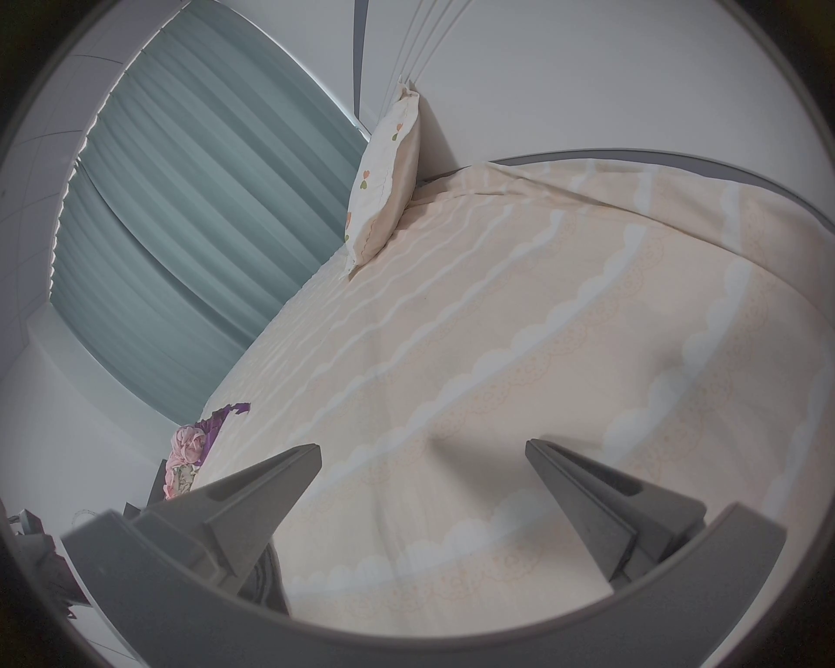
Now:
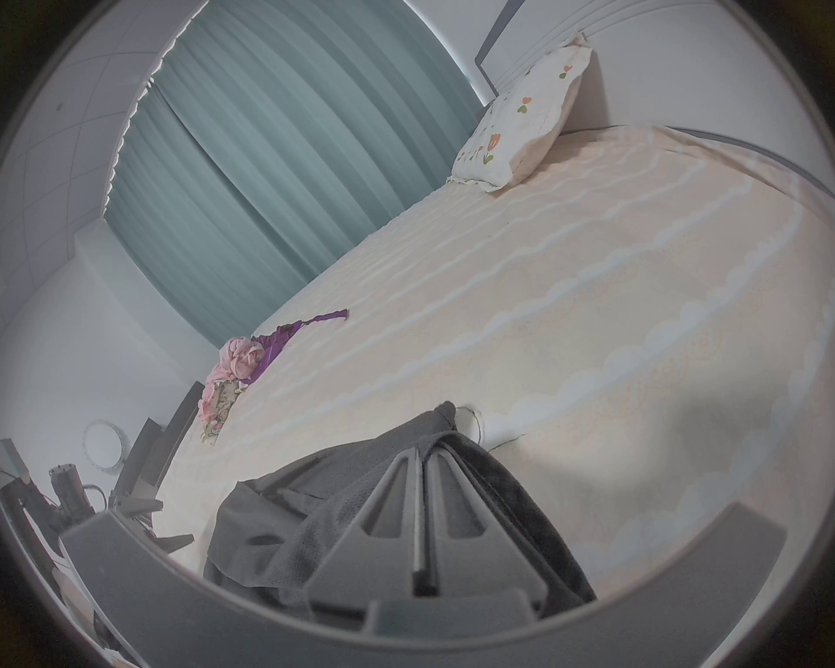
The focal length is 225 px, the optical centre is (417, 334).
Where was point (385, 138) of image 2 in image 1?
[292, 200]
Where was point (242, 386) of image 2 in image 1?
[195, 468]
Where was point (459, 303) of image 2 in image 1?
[285, 417]
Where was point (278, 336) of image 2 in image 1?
[214, 421]
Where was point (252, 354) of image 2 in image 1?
[196, 440]
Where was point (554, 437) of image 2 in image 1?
[285, 526]
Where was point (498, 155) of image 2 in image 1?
[350, 236]
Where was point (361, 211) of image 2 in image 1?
[282, 273]
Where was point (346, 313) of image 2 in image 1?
[248, 407]
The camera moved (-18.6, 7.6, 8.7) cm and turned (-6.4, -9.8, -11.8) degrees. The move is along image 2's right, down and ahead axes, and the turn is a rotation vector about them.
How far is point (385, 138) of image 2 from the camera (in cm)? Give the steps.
In image 1: (292, 200)
Lens distortion: too large to triangulate
Depth ≈ 102.5 cm
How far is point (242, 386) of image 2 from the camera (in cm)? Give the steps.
In image 1: (195, 468)
Lens distortion: too large to triangulate
Depth ≈ 53.9 cm
